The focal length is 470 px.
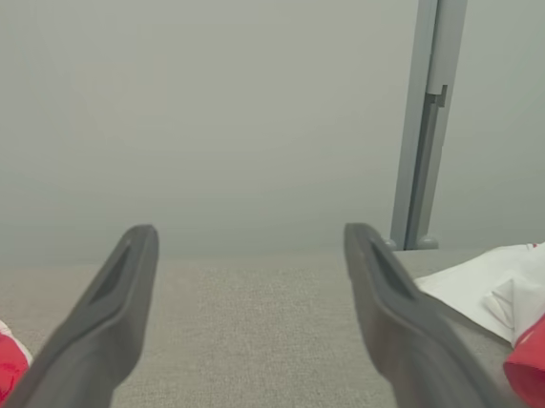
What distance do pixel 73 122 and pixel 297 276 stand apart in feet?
1.323

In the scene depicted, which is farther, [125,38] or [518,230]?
[518,230]

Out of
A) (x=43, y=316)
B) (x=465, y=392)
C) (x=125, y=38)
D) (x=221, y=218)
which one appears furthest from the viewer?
(x=221, y=218)

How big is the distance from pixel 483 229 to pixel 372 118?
0.289 meters

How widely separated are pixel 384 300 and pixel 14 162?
0.676 meters

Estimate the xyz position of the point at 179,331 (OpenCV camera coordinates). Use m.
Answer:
(-0.068, 0.094, 0.342)

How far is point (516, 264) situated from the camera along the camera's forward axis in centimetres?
37.7

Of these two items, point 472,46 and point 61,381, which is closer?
point 61,381

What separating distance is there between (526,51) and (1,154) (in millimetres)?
779

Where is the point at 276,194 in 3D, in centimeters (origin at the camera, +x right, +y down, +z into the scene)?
(0.6, -1.4, 72.3)

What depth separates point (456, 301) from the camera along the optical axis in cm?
35.9

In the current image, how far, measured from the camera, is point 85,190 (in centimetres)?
66.9

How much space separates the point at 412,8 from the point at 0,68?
56.9cm

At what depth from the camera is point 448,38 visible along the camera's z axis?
691 millimetres

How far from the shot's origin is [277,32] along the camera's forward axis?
645 millimetres

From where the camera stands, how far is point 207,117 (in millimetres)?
666

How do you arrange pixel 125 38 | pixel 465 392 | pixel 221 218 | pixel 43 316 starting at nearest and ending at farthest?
pixel 465 392, pixel 43 316, pixel 125 38, pixel 221 218

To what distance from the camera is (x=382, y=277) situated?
0.286ft

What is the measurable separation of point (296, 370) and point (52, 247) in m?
0.519

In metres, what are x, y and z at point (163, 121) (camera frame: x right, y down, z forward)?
(-0.154, -0.117, 0.657)

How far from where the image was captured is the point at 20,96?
611 mm

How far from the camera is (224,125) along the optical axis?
26.54 inches

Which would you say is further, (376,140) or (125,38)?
(376,140)
